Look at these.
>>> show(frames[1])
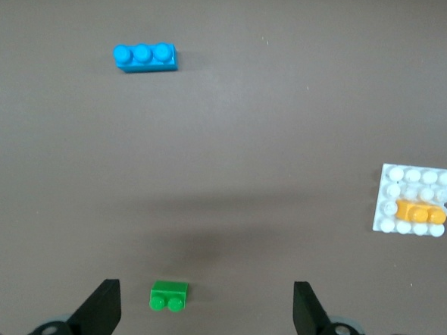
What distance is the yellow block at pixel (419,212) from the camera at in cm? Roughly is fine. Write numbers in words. fifty centimetres
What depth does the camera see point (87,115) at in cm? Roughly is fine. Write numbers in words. fifty-two centimetres
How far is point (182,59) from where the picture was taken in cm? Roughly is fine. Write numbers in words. fifty-one centimetres
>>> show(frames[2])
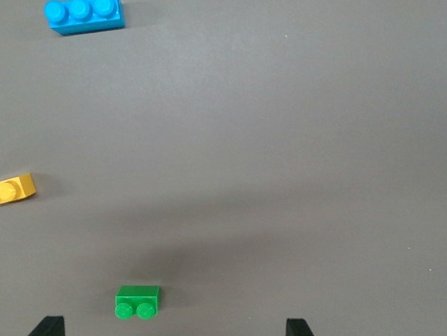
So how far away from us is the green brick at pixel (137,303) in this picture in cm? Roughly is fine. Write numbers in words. fifty-four centimetres
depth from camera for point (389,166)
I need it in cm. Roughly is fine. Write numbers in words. fifty-nine centimetres
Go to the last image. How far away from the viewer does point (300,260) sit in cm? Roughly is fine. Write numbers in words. sixty centimetres
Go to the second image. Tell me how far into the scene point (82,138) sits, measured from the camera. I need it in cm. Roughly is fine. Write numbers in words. fifty-four centimetres
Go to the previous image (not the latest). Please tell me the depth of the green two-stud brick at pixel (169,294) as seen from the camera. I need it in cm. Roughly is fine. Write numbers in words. fifty-one centimetres
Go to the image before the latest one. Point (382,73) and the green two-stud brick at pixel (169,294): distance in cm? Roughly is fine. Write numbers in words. fifty-five centimetres
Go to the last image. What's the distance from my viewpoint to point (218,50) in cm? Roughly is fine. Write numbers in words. fifty-four centimetres
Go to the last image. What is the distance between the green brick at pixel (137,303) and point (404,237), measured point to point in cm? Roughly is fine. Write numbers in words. forty-three centimetres
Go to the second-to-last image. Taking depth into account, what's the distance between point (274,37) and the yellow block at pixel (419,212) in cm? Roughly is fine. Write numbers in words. thirty-nine centimetres
